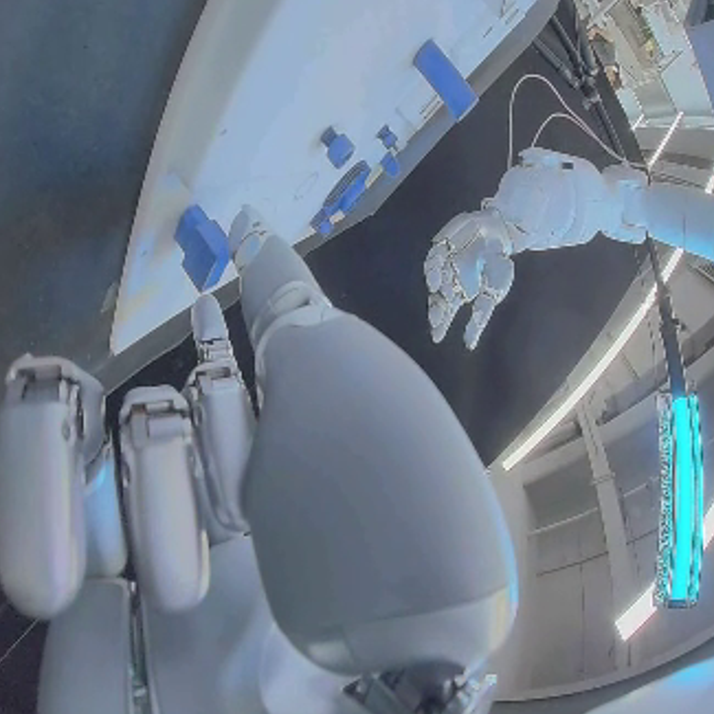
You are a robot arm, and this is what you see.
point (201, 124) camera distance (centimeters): 7.0
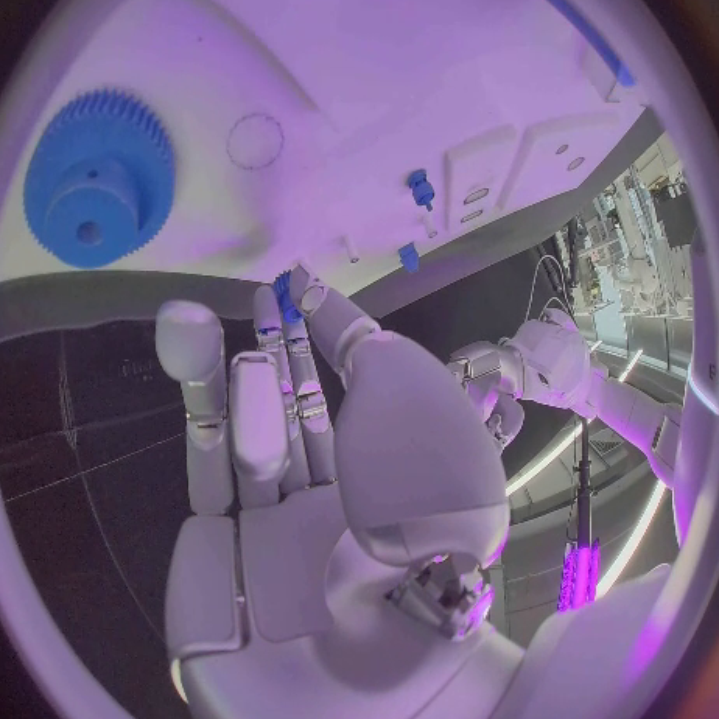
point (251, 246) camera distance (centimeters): 12.4
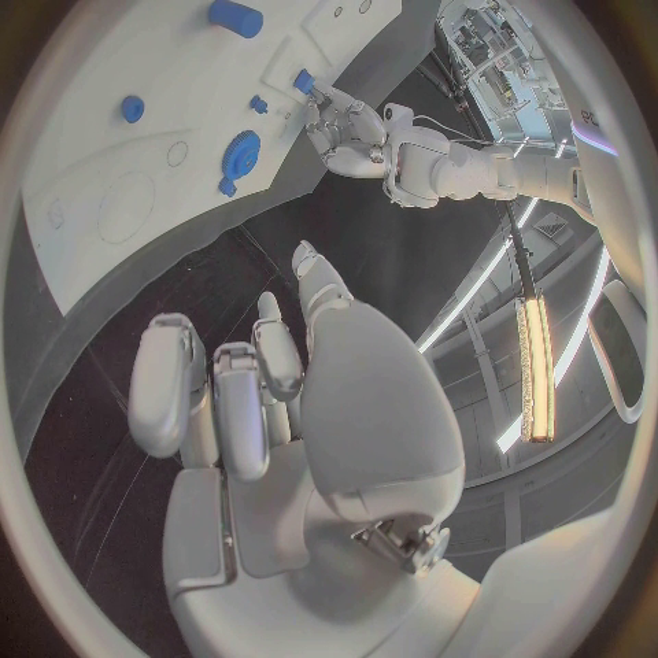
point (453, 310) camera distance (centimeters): 212.0
